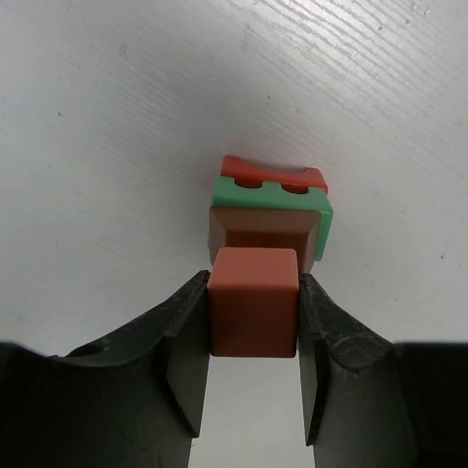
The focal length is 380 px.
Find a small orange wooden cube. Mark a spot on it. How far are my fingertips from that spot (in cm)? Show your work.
Where the fingertips would meet: at (255, 280), depth ≈ 14.9 cm
Small orange wooden cube: at (253, 282), depth ≈ 12.5 cm
Forward = object depth − fingertip depth = 12.5 − 14.9 = -2.4 cm
Right of the fingertips ≈ 0.0 cm
Down from the fingertips ≈ -0.2 cm
Straight-line distance = √(forward² + right² + down²) = √((-2.4)² + 0.0² + (-0.2)²) = 2.4 cm
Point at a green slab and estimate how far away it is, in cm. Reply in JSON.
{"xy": [228, 194], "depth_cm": 18.0}
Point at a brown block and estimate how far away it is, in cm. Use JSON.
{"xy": [267, 228], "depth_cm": 16.5}
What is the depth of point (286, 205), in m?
0.181
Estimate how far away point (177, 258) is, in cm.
26.3
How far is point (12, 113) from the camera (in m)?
0.212
